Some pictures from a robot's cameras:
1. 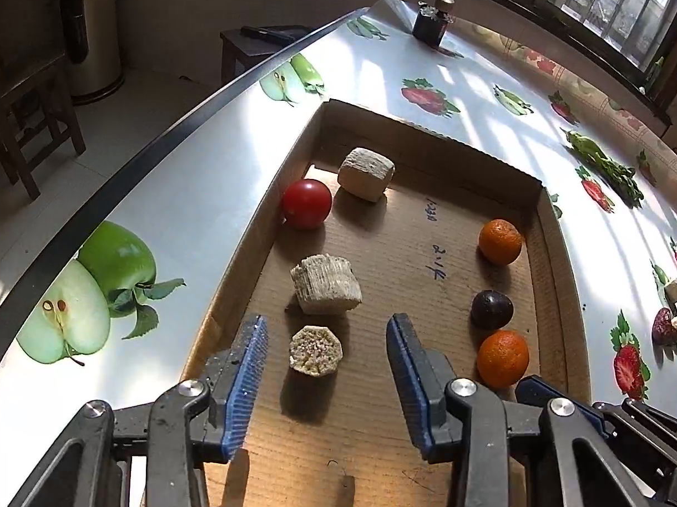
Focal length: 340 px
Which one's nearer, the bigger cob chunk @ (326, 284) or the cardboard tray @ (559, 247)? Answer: bigger cob chunk
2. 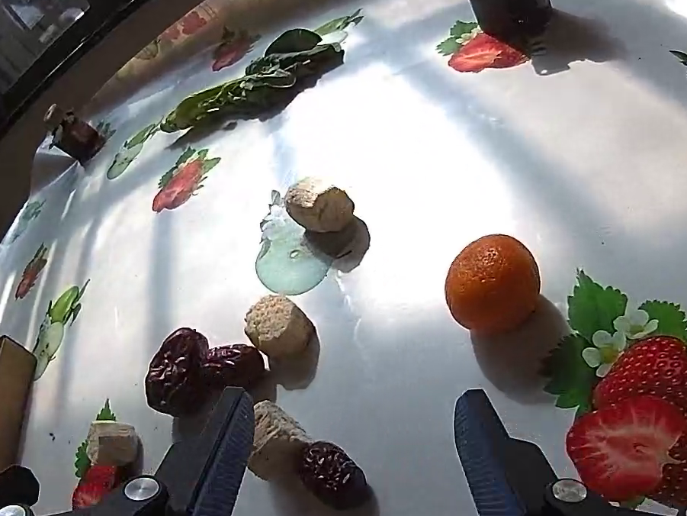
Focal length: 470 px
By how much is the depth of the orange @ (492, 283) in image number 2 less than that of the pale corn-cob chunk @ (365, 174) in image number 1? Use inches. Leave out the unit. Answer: 2.7
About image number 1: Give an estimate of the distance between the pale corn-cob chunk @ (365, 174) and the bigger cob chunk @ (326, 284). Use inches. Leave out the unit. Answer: 3.5
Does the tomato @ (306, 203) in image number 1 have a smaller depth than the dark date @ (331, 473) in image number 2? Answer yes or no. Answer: no
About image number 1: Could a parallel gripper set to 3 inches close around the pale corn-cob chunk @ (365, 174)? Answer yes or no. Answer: yes
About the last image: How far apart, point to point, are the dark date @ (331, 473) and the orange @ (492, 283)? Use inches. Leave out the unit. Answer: 3.3
